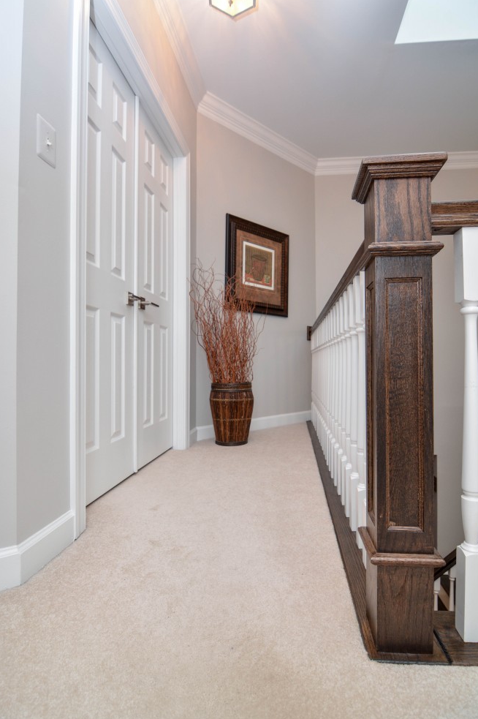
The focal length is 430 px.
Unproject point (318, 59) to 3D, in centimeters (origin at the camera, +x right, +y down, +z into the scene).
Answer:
(52, -195, 280)

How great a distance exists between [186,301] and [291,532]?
1637mm

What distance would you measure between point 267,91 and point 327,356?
211cm

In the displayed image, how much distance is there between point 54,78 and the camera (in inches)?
48.2

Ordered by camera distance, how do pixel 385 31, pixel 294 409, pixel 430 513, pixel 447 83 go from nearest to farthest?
pixel 430 513, pixel 385 31, pixel 447 83, pixel 294 409

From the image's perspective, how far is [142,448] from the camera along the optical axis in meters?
2.14

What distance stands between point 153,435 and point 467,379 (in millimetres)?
1762

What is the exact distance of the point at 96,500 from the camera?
65.0 inches

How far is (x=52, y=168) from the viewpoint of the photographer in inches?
47.8

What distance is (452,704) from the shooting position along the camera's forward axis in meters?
0.68

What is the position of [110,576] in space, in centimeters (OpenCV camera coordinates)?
(-33, 56, 109)

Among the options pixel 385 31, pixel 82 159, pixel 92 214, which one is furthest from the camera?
pixel 385 31

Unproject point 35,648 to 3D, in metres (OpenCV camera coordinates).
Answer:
(-0.39, 0.56, 0.82)

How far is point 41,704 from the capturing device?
69cm

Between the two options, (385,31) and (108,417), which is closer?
(108,417)

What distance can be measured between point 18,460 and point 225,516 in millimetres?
746

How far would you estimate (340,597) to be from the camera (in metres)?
1.00

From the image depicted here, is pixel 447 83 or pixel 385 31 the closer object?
pixel 385 31

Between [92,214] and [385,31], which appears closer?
[92,214]

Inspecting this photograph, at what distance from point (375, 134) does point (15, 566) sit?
13.3ft

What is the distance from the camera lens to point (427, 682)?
731 millimetres

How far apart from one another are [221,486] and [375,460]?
3.76ft

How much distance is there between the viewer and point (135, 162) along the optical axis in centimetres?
205
